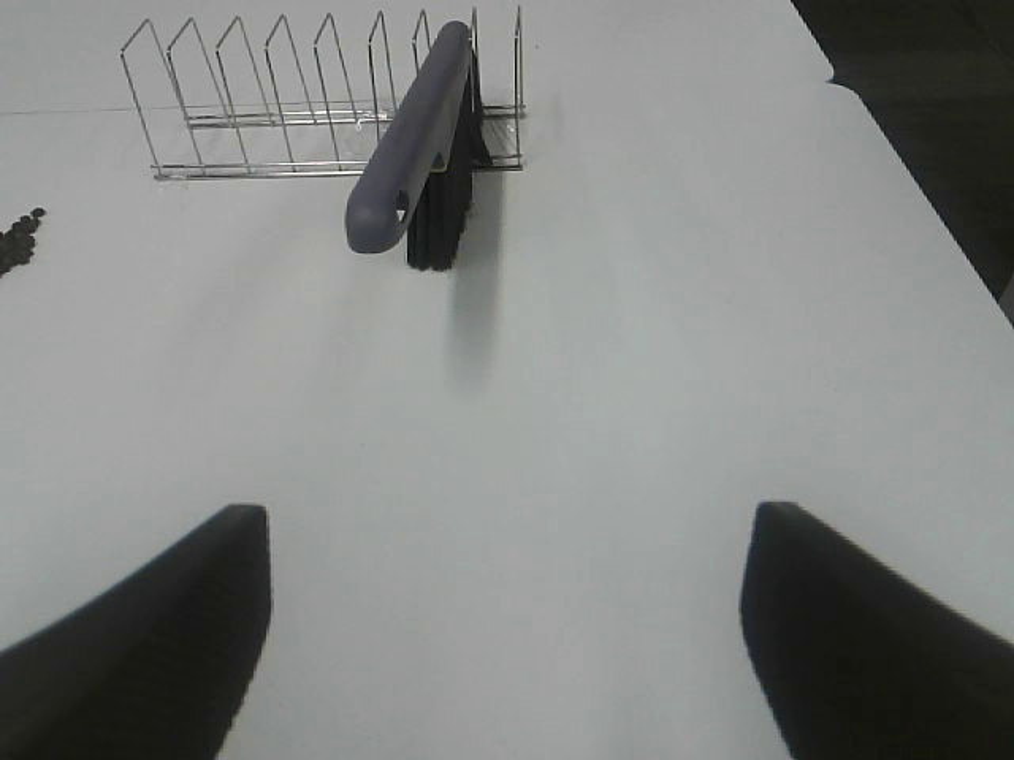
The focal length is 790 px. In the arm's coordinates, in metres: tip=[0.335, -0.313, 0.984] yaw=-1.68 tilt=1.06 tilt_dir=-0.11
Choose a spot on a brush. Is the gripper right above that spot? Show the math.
Brush: pixel (414, 136)
Spot straight below the gripper: below the picture
Gap right in the picture: about -0.047 m
Gap up in the picture: about 0.335 m
Picture right, in the arm's axes = (cos(yaw), sin(yaw)) = (cos(-1.68), sin(-1.68)) = (-0.109, -0.994)
Picture up, in the arm's axes = (-sin(yaw), cos(yaw)) = (0.994, -0.109)
Move = gap right * picture right + gap up * picture up = -0.047 * (-0.109, -0.994) + 0.335 * (0.994, -0.109) = (0.338, 0.010) m
New position = tip + move = (0.335, -0.313) + (0.338, 0.010) = (0.673, -0.303) m
Distance to move = sqrt(0.338^2 + 0.010^2) = 0.338 m
Lined up (within 0.02 m)? 0.338 >= 0.02, so no
